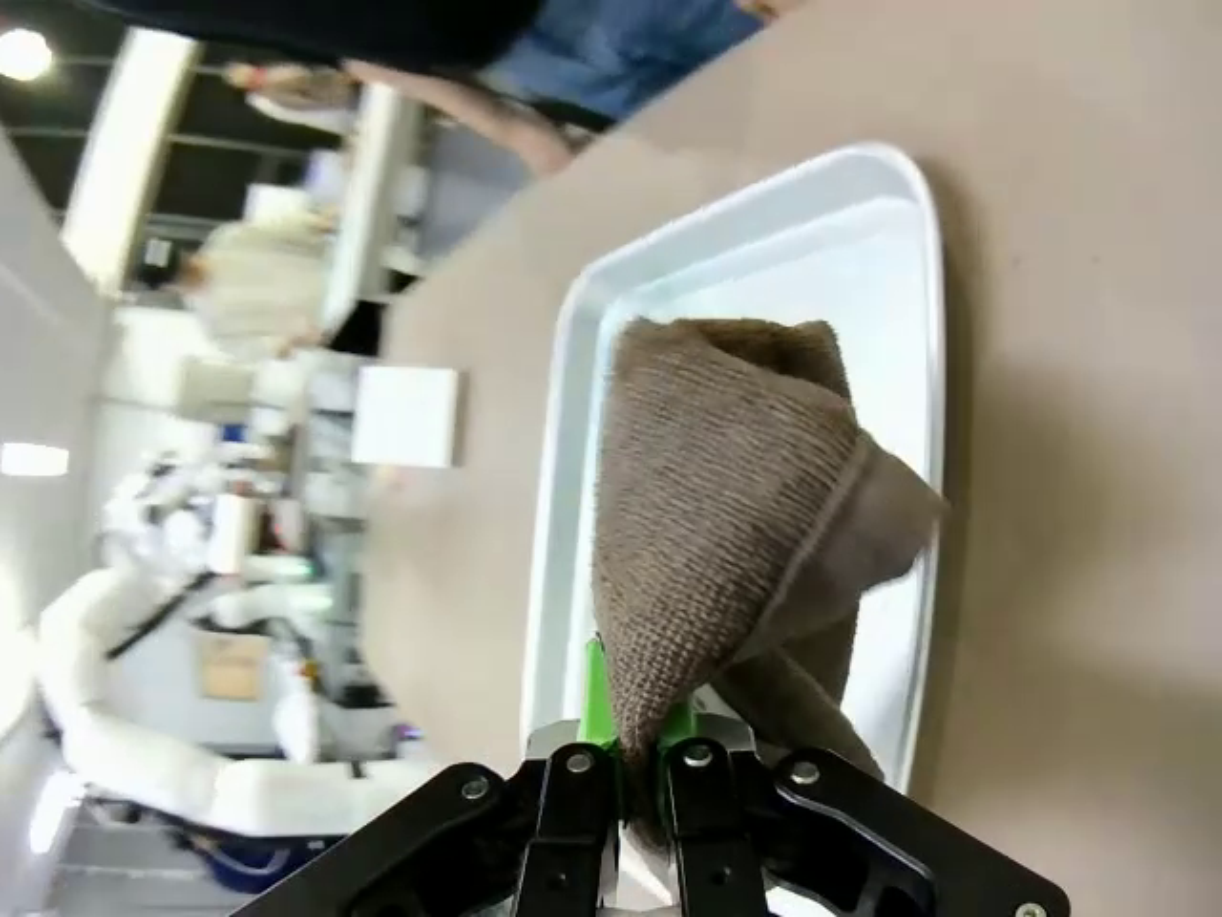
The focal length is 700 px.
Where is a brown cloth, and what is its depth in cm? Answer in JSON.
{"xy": [753, 511], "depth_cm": 10.4}
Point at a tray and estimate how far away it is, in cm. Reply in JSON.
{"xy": [833, 239], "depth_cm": 29.4}
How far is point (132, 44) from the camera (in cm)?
408.6
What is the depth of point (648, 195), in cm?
44.3
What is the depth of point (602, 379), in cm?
46.9
